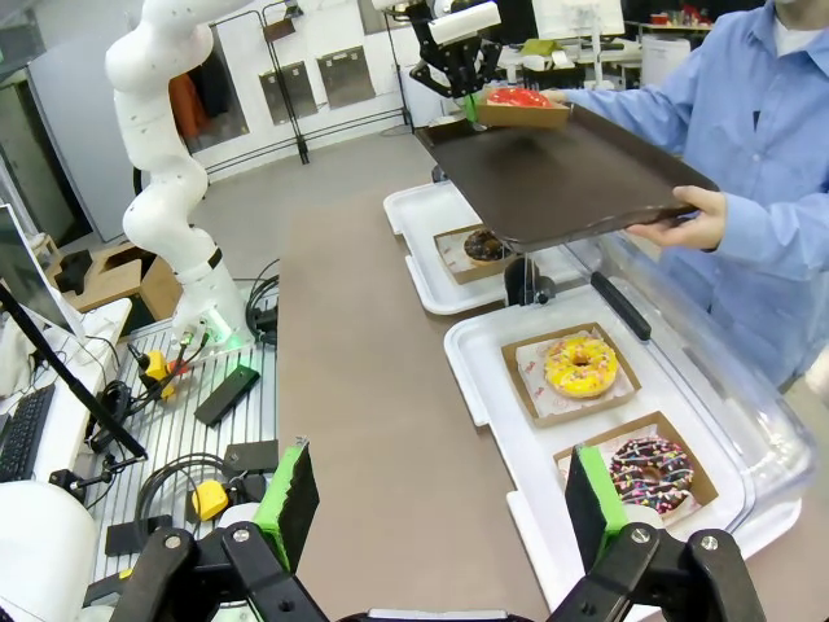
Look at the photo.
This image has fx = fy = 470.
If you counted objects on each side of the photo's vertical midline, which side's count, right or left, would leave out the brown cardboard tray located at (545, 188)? left
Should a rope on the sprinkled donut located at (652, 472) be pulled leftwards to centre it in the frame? yes
